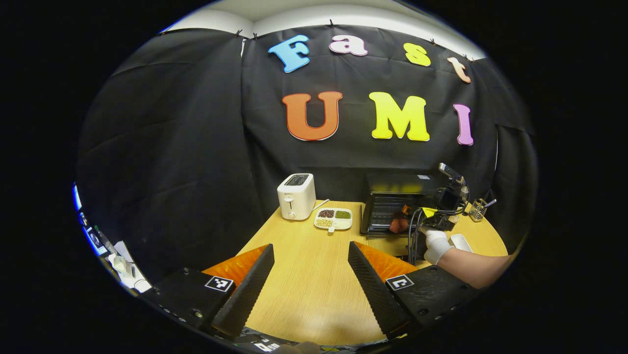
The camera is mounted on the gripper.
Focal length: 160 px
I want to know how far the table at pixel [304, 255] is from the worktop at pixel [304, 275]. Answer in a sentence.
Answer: The distance from the table at pixel [304, 255] to the worktop at pixel [304, 275] is 8.2 cm.
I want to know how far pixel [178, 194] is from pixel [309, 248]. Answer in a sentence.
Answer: The distance of pixel [178, 194] from pixel [309, 248] is about 61.2 cm.
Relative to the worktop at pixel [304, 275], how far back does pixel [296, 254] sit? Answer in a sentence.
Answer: Behind the worktop at pixel [304, 275], at a greater camera distance, sits pixel [296, 254], by 8.3 cm.
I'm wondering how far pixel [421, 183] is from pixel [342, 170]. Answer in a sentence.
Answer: The 3D distance between pixel [342, 170] and pixel [421, 183] comes to 41.1 cm.
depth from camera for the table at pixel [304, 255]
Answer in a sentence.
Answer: The photo places the table at pixel [304, 255] at a depth of 43.8 cm.
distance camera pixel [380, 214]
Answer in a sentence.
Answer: The distance between the lens and pixel [380, 214] is 51.6 cm.
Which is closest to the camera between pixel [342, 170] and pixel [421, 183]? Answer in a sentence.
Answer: In the depth comparison of pixel [342, 170] and pixel [421, 183], the closer one is pixel [421, 183].
